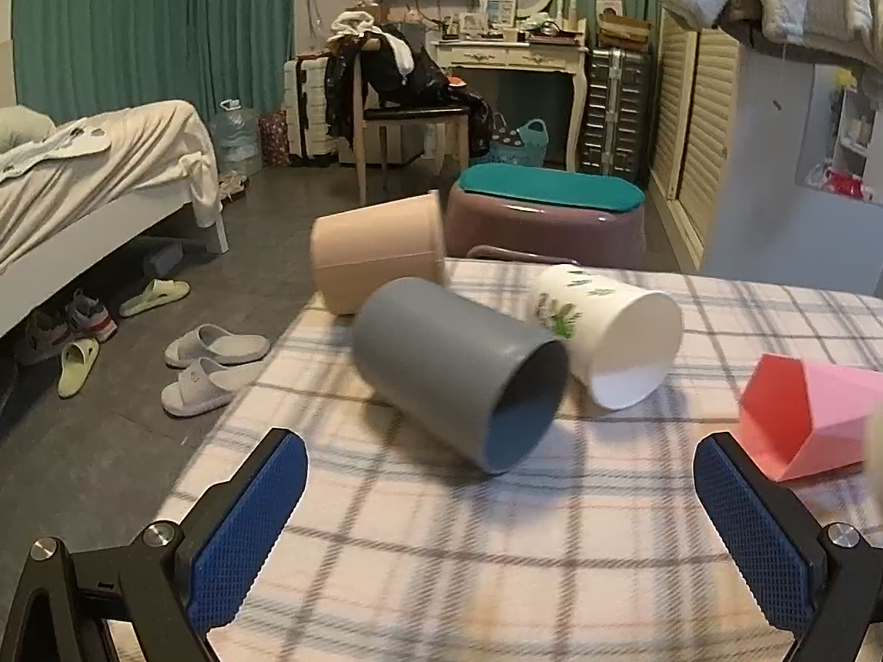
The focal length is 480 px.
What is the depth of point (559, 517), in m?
0.202
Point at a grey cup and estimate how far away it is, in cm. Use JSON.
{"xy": [463, 373], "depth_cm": 20.2}
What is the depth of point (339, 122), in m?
1.742
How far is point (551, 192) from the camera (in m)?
0.747
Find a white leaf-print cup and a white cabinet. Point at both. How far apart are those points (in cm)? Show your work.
White leaf-print cup: pixel (610, 339), depth ≈ 24.0 cm
White cabinet: pixel (810, 173), depth ≈ 102.2 cm
Gap across the image ≈ 83.7 cm
Depth gap = 102.2 − 24.0 = 78.2 cm
Straight-line distance = √(gap across the image² + depth gap²) = √(83.7² + 78.2²) = 114.5 cm
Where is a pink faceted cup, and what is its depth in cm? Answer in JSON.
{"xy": [810, 419], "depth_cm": 18.3}
